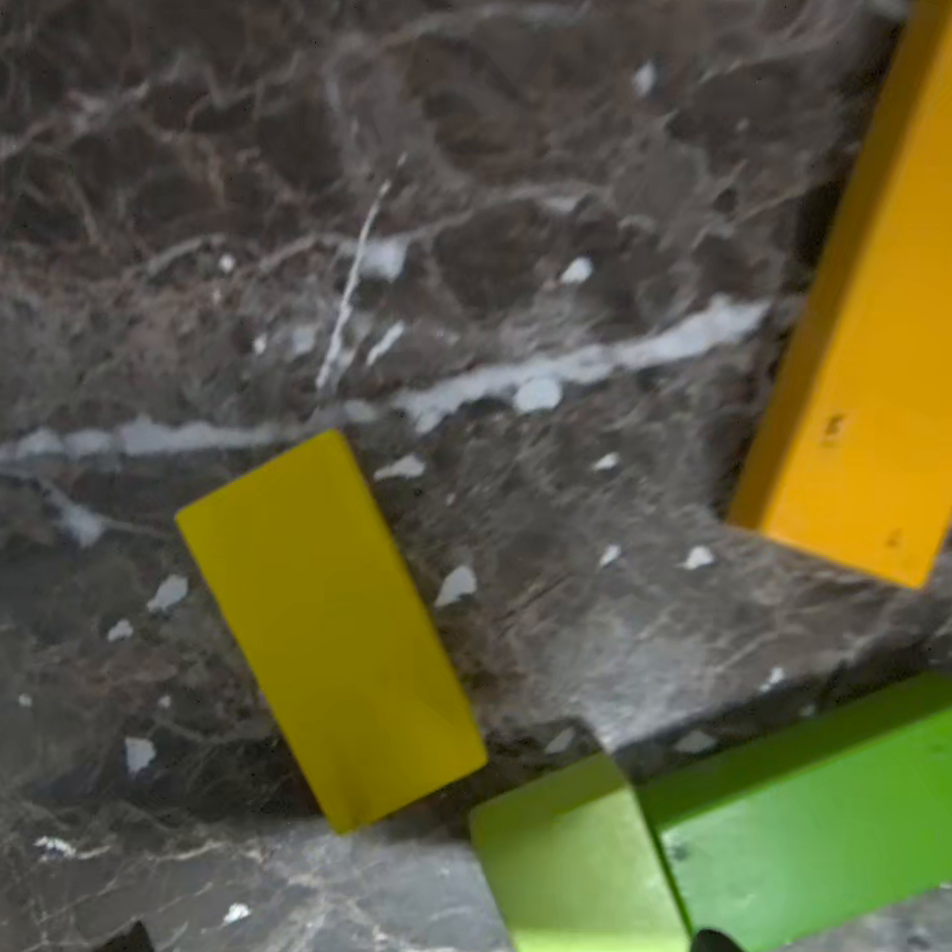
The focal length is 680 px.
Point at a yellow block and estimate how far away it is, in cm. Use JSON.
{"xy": [331, 627], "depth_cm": 11.5}
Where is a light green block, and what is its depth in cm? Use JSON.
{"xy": [589, 935], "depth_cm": 12.2}
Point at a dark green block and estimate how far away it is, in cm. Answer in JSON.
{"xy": [839, 819], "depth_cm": 11.8}
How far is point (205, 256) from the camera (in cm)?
12.1
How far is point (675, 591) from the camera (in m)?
0.128
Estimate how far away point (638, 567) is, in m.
0.128
